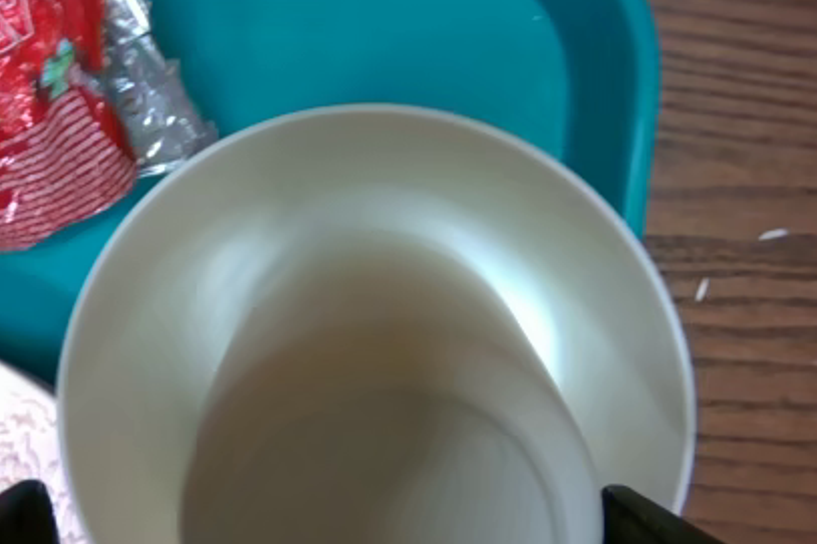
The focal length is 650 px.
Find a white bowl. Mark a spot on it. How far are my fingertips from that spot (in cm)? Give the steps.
Where the fingertips would meet: pixel (318, 519), depth ≈ 9.5 cm
White bowl: pixel (376, 362), depth ≈ 8.4 cm
Forward = object depth - fingertip depth = 8.4 - 9.5 = -1.1 cm
Right of the fingertips ≈ 0.8 cm
Down from the fingertips ≈ -2.4 cm
Total distance = sqrt(forward^2 + right^2 + down^2) = sqrt((-1.1)^2 + 0.8^2 + (-2.4)^2) = 2.8 cm
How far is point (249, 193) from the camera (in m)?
0.12
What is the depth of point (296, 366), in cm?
8.6
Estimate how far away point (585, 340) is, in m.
0.12
